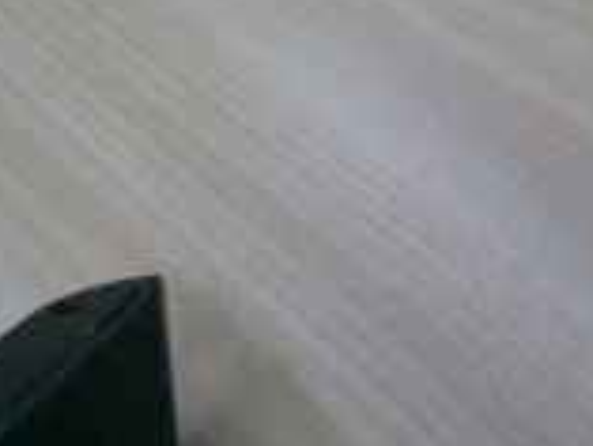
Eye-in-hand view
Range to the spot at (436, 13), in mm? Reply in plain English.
About 127 mm.
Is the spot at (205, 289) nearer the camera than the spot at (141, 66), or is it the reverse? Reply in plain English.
That's the spot at (205, 289).
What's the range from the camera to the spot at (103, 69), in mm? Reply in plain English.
It's 133 mm away.
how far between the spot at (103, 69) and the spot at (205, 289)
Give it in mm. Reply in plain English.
It's about 42 mm.
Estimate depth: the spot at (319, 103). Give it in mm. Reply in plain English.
I'd say 123 mm.
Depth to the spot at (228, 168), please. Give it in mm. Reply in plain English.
Somewhere near 120 mm.
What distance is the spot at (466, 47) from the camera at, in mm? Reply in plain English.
It's 123 mm away.
